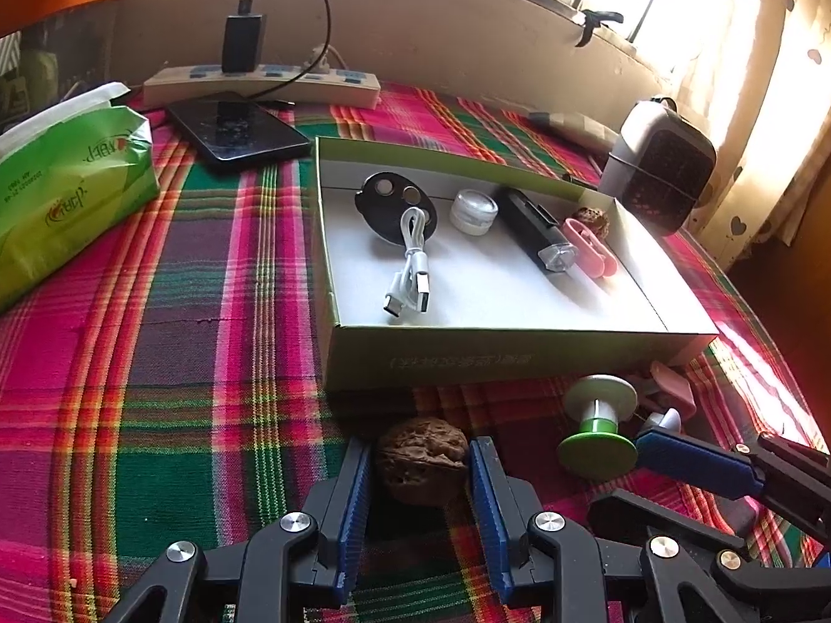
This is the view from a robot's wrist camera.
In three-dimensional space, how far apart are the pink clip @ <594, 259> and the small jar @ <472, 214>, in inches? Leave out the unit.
3.6
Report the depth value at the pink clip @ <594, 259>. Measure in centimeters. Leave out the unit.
23.7
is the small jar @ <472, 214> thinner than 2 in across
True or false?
True.
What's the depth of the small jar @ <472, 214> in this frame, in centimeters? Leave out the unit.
21.8
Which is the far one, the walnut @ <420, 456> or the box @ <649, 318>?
box
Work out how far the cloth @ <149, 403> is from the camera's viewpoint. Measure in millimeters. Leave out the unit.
115
